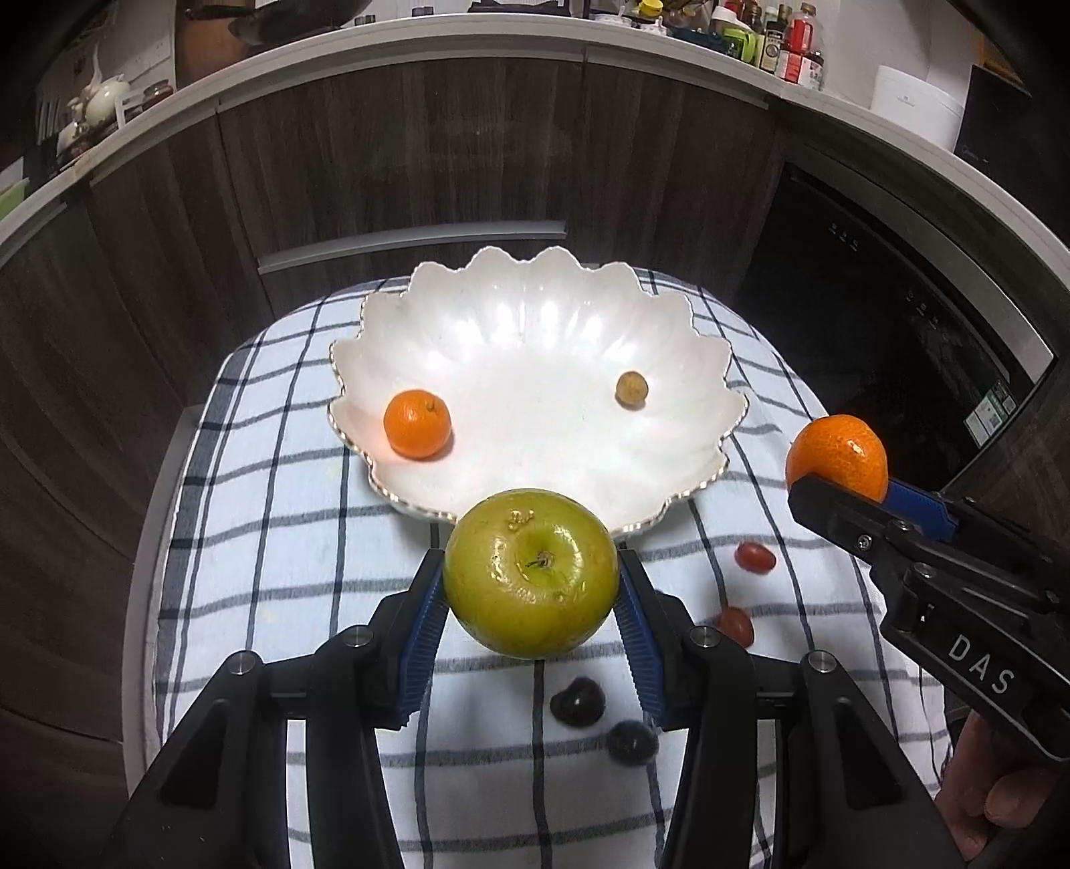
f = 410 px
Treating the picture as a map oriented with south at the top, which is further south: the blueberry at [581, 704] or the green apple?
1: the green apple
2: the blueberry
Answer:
1: the green apple
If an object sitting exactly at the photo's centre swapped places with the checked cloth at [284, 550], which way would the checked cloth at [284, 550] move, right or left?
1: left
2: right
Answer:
2: right
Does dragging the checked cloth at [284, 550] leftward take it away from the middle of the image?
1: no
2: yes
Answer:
2: yes
